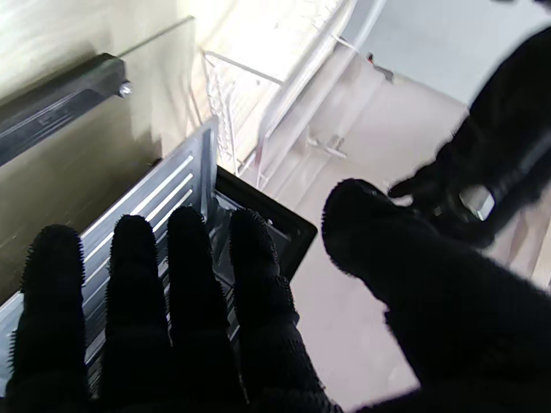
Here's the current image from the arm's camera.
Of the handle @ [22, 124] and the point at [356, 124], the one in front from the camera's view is the handle @ [22, 124].
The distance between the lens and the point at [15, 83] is 14.9 cm.
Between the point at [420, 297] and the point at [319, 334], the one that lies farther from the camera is the point at [319, 334].
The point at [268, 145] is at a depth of 78.7 cm.
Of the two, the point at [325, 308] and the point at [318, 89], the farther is the point at [318, 89].
